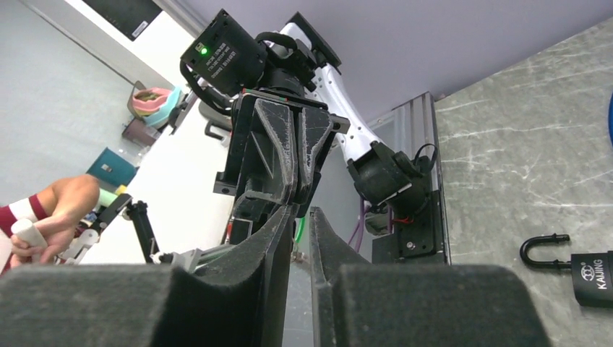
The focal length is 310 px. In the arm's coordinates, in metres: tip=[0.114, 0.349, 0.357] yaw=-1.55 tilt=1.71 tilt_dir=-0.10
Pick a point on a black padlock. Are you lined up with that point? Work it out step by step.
Black padlock: at (590, 265)
Where the gripper would land if it went straight down: (300, 211)
Offset right in the image ≈ 0.112 m
Offset up in the image ≈ 0.083 m (measured in the arm's xy plane; from this camera angle, the point appears below the landing spot)
Image right, in the arm's axes = (cos(yaw), sin(yaw)) = (cos(-1.55), sin(-1.55)) = (0.021, -1.000)
Image up, in the arm's axes = (-sin(yaw), cos(yaw)) = (1.000, 0.021)
Move = offset right × image right + offset up × image up = 0.112 × (0.021, -1.000) + 0.083 × (1.000, 0.021) = (0.085, -0.110) m
Target = tip + move = (0.114, 0.349) + (0.085, -0.110) = (0.199, 0.239) m
Distance to move = √(0.085² + (-0.110)²) = 0.139 m
Lined up (within 0.02 m)? 0.139 ≥ 0.02, so no
